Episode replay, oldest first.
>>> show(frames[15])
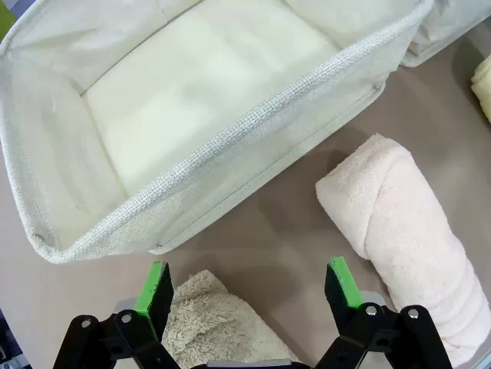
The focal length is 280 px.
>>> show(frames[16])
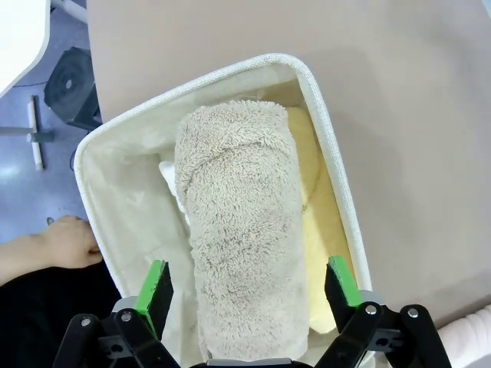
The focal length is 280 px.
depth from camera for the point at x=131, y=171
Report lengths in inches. Approx. 12.0 inches.
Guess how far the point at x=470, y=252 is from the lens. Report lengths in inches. Approx. 11.2 inches.
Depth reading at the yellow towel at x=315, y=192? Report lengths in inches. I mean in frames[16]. Approx. 9.7 inches.
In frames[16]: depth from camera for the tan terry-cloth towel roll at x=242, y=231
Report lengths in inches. Approx. 6.9 inches.
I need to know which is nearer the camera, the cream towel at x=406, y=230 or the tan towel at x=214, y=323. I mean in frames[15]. The cream towel.
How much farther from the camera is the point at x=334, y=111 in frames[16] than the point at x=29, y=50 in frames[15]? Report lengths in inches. 4.9 inches.
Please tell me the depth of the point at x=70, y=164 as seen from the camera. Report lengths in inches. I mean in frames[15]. Approx. 7.5 inches.
